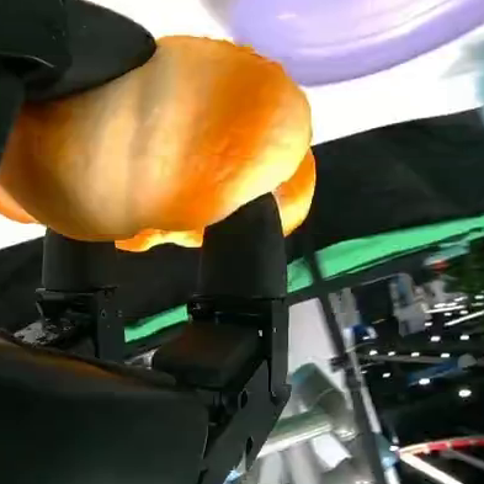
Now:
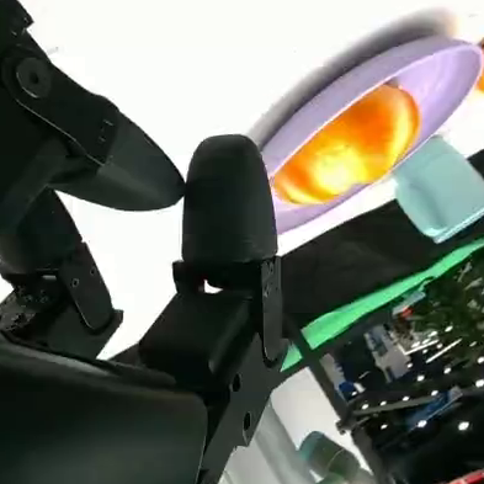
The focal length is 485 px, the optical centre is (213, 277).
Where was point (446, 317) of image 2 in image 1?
[480, 283]
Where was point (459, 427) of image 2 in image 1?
[460, 394]
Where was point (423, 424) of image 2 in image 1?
[425, 382]
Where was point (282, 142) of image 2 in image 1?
out of view
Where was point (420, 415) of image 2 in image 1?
[425, 373]
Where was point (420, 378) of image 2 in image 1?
[435, 339]
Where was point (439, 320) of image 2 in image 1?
[471, 285]
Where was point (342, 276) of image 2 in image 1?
[380, 202]
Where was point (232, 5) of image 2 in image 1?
out of view
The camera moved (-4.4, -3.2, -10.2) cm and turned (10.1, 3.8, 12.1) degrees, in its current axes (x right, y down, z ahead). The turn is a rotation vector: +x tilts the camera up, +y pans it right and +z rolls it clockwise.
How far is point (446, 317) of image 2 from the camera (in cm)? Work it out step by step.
Match in image 1: (480, 283)
Lens distortion: small
Corrected for the turn = (480, 283) rotated by (-10.1, -3.8, -12.1) degrees = (446, 315)
Disparity in y = 315 − 317 = -2 px, too small to triangulate
Depth by eye ≈ 446.6 cm
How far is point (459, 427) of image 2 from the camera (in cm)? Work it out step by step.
Match in image 1: (460, 394)
Lens distortion: small
Corrected for the turn = (460, 394) rotated by (-10.1, -3.8, -12.1) degrees = (460, 430)
Disparity in y = 430 − 427 = 3 px, too small to triangulate
Depth by eye ≈ 467.0 cm
